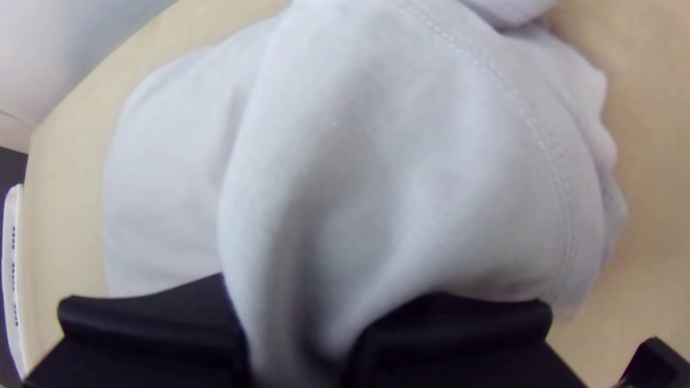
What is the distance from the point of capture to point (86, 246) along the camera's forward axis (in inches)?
9.85

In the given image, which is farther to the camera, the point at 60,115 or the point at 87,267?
the point at 60,115

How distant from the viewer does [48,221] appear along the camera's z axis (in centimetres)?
32.7

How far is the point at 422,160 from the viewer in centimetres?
6.5

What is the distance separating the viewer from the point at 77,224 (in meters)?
0.268

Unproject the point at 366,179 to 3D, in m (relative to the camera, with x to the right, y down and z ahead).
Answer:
(0.004, -0.003, 0.064)

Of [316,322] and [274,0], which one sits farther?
[274,0]

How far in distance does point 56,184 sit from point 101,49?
0.290 metres

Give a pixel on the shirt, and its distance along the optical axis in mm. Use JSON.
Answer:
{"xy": [392, 146], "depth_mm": 65}

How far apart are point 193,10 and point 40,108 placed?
0.815 metres

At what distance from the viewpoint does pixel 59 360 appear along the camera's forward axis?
28 millimetres

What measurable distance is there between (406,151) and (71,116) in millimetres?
493

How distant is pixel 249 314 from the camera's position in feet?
0.168

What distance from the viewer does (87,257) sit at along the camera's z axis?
24.7 cm

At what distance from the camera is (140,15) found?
379 millimetres

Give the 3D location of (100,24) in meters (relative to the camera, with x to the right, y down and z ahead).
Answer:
(-0.406, -0.285, 0.370)

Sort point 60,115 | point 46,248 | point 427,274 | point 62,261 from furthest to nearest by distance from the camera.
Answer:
point 60,115 > point 46,248 > point 62,261 > point 427,274

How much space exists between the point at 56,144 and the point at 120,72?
0.228 m
